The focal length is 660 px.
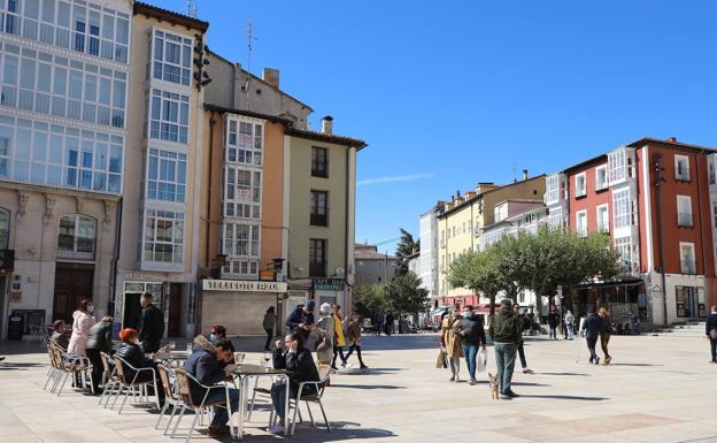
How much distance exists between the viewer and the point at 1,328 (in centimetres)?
2697

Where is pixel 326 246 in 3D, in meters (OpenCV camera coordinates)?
(-1.87, 1.50, 39.19)

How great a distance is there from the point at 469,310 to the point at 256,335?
22.6 meters

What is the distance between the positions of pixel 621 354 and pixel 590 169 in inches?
1150

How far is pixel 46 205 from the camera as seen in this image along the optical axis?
28.3 m

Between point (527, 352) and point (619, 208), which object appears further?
point (619, 208)

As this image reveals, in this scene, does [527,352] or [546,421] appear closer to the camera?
[546,421]

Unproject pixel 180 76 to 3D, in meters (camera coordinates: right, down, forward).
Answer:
(-8.83, -7.20, 32.94)

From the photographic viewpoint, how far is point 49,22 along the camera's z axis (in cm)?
2884

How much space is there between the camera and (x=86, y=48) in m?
29.8

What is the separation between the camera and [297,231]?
3816cm

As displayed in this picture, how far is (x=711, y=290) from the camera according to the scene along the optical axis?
43781 mm

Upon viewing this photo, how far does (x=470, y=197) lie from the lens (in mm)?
70875

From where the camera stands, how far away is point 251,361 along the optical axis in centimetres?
1731

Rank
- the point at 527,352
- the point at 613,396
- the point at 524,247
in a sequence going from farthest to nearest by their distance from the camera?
the point at 524,247 > the point at 527,352 > the point at 613,396

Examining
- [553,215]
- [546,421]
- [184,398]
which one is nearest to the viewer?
[184,398]

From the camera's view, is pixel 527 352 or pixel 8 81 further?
pixel 8 81

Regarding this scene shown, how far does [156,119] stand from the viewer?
3186cm

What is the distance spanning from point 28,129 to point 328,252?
57.1 ft

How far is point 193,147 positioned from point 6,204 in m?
9.11

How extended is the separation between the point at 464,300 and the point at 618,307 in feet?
88.5

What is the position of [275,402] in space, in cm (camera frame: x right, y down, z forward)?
(-100, 216, 794)

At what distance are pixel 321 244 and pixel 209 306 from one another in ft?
27.9
